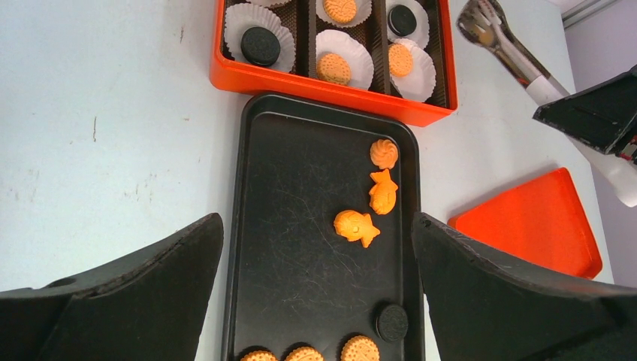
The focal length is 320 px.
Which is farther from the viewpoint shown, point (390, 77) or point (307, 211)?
point (390, 77)

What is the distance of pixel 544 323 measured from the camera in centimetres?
6.1

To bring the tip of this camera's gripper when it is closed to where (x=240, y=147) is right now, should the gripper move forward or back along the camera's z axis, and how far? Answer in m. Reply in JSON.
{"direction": "forward", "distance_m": 0.190}

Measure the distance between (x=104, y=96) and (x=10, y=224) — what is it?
0.14 metres

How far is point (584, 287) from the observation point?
0.203 ft

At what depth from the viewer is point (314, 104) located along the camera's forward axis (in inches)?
15.13

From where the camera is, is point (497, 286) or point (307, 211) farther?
point (307, 211)

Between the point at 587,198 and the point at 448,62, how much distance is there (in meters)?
0.44

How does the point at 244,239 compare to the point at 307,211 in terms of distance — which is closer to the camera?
the point at 244,239

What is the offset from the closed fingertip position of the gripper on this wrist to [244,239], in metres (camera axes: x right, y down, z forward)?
(-0.079, 0.044, 0.196)

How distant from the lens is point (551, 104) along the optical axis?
0.30 metres

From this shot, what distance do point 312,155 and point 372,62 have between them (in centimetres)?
15.6

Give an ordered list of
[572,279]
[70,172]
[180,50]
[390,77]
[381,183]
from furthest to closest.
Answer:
[390,77], [381,183], [180,50], [70,172], [572,279]

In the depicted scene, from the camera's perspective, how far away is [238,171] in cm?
33.2

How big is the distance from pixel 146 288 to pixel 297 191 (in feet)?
0.98

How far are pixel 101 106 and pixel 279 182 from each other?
19.2cm

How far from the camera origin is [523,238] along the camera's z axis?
52.9cm

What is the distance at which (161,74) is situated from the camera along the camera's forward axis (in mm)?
341

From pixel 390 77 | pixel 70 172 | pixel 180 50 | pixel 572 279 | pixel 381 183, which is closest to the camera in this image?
pixel 572 279

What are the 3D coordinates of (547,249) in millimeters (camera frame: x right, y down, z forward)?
(393, 116, 552)

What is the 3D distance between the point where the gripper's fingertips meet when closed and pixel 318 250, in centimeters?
23.7

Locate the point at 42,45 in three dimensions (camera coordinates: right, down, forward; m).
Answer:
(-0.261, -0.128, 0.301)

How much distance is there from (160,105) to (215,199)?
0.371 feet

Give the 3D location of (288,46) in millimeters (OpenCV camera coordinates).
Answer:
(-37, -163, 386)

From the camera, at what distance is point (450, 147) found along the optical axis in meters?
0.50

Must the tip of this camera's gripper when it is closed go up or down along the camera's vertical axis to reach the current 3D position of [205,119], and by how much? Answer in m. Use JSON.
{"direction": "up", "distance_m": 0.085}

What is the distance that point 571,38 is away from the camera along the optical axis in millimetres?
752
